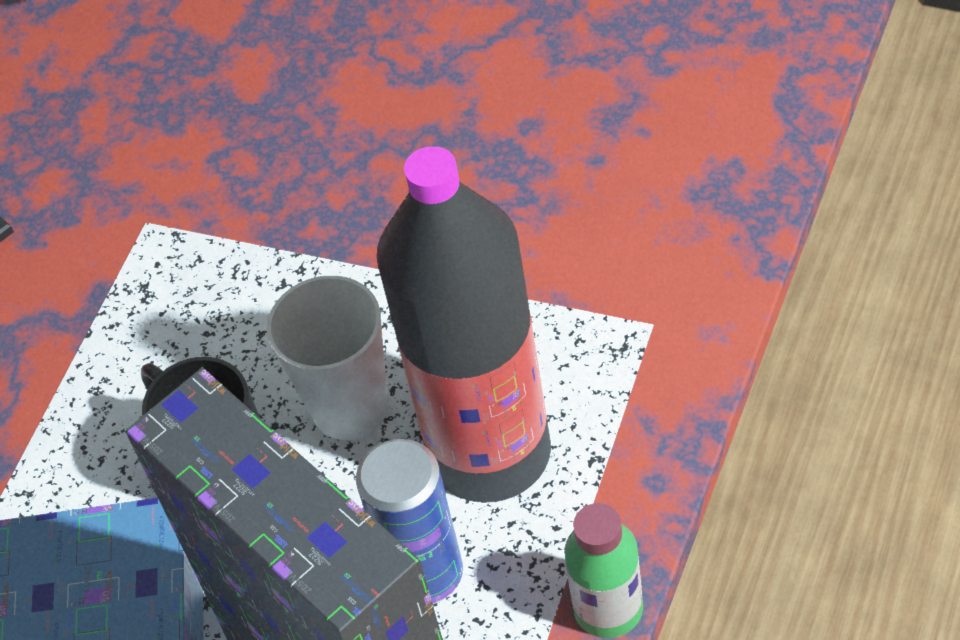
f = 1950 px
distance camera to the bottle @ <465, 332>:
119 cm
Distance (the can @ <413, 508>, the bottle @ <465, 332>):
12 cm
proximity winner the can @ <413, 508> vs the cup @ <329, 337>:
The can
the point at <631, 564> distance from viewpoint:
123 cm
the point at <691, 590>-the point at <214, 457> closer to camera:
The point at <214, 457>
nearer item, the point at <834, 256> vs the point at <191, 627>:
The point at <191, 627>
